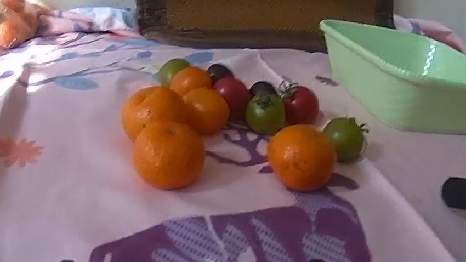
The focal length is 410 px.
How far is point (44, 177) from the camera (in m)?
0.220
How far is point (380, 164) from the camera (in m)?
0.263
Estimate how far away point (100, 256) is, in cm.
17.7
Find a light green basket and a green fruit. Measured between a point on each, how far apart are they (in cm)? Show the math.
Light green basket: pixel (419, 85), depth ≈ 27.1 cm
Green fruit: pixel (263, 114), depth ≈ 26.7 cm
Difference in the image plane ≈ 12.6 cm
Depth difference = 27.1 − 26.7 = 0.4 cm
Total distance = √(difference in the image plane² + depth difference²) = √(12.6² + 0.4²) = 12.6 cm
